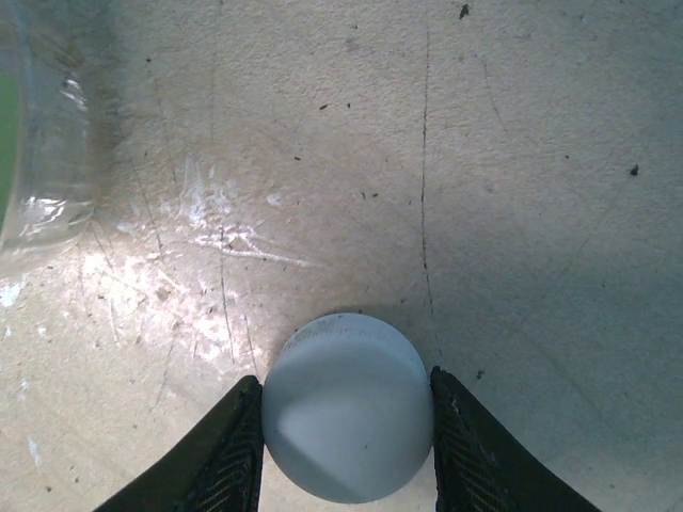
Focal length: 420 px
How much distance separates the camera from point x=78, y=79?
9.7 centimetres
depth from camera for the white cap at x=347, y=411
8.8 centimetres
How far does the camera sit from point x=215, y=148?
9.7 centimetres
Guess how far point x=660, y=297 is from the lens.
9.4 centimetres
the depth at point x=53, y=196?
10.1 centimetres
